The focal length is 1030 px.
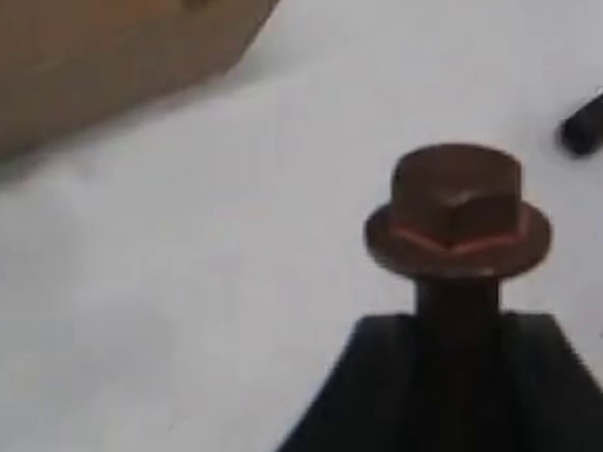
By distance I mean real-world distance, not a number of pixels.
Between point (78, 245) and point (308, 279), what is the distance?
75mm

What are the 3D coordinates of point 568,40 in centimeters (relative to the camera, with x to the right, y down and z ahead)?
(11.9, -8.3, 44.9)

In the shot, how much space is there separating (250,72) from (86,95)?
6.9 cm

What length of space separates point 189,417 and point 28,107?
10.2 centimetres

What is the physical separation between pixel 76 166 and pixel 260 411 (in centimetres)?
9.6

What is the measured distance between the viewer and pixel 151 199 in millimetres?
344

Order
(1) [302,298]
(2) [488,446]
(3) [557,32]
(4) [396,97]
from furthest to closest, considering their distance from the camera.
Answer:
(3) [557,32], (4) [396,97], (1) [302,298], (2) [488,446]

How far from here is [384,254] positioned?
10.5 centimetres

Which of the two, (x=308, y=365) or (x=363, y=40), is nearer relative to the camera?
(x=308, y=365)

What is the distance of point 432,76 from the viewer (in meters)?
0.411

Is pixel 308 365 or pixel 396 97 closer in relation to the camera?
pixel 308 365

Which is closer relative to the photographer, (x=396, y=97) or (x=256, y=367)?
(x=256, y=367)

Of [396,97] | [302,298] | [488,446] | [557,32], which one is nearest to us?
[488,446]

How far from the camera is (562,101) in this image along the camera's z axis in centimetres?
43.4

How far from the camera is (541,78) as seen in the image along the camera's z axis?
1.424 ft

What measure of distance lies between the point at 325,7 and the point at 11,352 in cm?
17.5

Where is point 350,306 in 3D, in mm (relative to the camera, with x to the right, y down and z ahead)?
(17, 27, 357)

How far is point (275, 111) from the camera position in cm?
37.5

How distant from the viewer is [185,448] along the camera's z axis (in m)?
0.319

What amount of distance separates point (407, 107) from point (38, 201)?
0.469ft

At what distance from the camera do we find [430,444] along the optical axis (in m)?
0.112

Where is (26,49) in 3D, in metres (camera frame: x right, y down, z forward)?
(-0.087, -0.057, 0.344)

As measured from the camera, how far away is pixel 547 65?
439mm
